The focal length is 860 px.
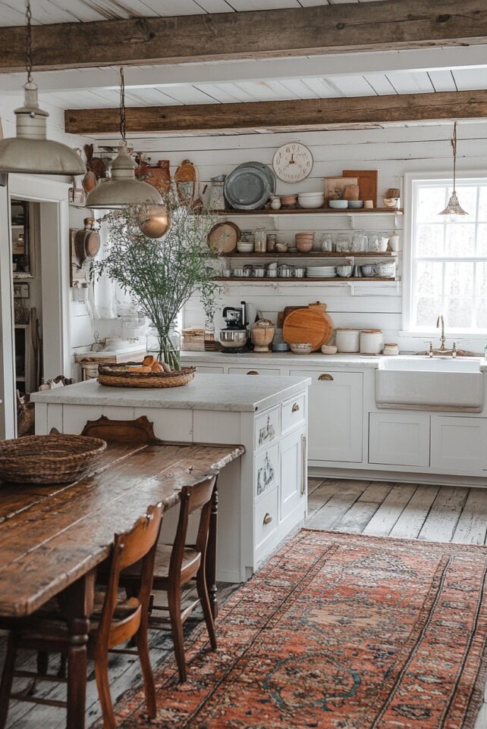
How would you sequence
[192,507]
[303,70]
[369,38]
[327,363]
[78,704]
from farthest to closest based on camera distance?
[327,363] → [303,70] → [369,38] → [192,507] → [78,704]

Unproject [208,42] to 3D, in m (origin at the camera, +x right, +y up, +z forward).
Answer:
(-0.17, 1.58, 4.23)

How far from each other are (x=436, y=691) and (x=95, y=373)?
13.3ft

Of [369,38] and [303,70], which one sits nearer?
[369,38]

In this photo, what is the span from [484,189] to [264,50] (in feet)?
10.1

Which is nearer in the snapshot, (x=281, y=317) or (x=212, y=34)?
(x=212, y=34)

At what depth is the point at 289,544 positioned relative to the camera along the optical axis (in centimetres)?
476

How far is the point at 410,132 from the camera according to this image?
22.0 ft

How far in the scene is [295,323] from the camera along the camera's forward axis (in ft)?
23.0

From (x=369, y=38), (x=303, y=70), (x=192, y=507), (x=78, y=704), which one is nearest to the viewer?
(x=78, y=704)

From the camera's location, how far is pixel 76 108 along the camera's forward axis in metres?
6.50

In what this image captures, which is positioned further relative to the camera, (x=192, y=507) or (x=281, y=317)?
(x=281, y=317)

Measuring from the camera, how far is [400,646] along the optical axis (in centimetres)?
340

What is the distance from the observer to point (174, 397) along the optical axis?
410cm

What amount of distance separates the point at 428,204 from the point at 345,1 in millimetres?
2995

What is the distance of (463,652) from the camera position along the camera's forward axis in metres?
3.36

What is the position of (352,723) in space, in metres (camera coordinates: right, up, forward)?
(0.35, -1.16, 2.79)

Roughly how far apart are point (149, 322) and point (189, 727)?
4872 millimetres

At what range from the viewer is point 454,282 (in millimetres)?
6823

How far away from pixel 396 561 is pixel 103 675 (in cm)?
236

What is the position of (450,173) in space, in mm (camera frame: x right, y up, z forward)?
(1581, 1465, 6603)

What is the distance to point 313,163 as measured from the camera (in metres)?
6.94

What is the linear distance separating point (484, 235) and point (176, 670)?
4.67 metres
